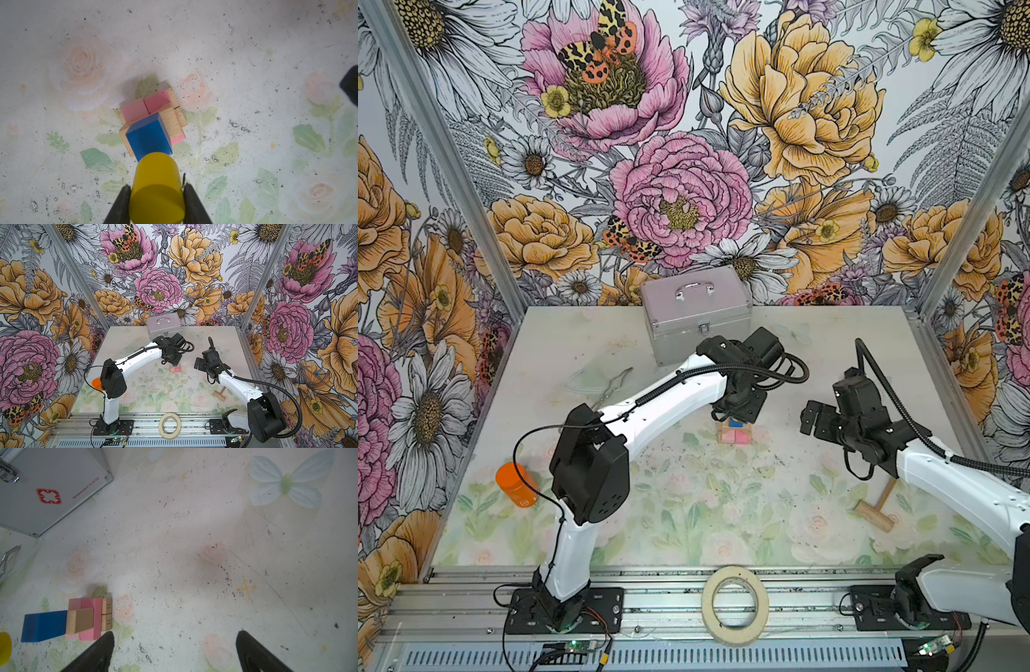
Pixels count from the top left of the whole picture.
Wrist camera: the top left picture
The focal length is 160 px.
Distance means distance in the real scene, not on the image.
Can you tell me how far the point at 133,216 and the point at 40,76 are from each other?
0.215 m

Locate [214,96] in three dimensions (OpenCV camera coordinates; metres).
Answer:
(0.044, -0.020, 0.220)

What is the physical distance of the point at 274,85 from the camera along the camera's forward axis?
8.89 inches

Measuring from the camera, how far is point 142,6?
0.622 feet

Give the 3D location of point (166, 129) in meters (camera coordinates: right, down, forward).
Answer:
(-0.013, 0.016, 0.159)

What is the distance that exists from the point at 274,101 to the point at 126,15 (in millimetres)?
217

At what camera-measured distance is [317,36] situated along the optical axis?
8.68 inches

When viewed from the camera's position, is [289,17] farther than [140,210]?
Yes

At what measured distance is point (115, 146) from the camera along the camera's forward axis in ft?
0.714

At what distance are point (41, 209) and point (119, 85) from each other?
0.702ft

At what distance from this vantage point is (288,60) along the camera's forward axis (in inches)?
8.73

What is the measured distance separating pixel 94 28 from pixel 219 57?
0.534 feet

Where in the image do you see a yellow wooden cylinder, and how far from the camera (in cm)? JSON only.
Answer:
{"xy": [157, 201], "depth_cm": 8.2}

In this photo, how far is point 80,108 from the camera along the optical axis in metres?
0.203

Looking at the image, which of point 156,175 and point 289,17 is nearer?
point 156,175

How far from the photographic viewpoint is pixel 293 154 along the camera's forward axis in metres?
0.247

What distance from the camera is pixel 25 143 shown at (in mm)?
203

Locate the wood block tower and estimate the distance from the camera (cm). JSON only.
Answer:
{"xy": [151, 119], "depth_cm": 13.5}

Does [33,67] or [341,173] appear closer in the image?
[33,67]
